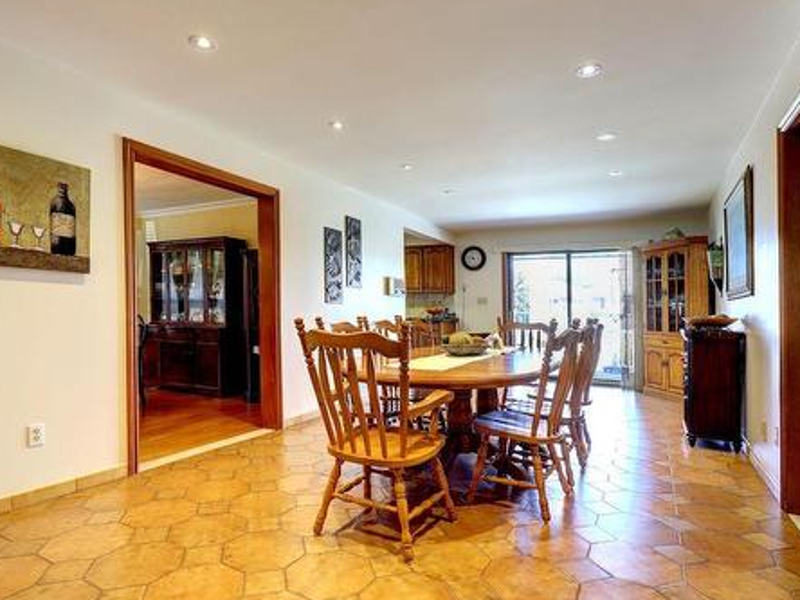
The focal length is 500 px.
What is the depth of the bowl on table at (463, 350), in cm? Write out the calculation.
Endpoints: (444, 348), (486, 349)
Real size ≈ 27.4 cm
Apparent size = √((486 - 444)² + (349 - 348)²) = 42 px
Distance from the camera = focal length × real size / apparent size = 500 × 27.4 / 42 = 326.2 cm
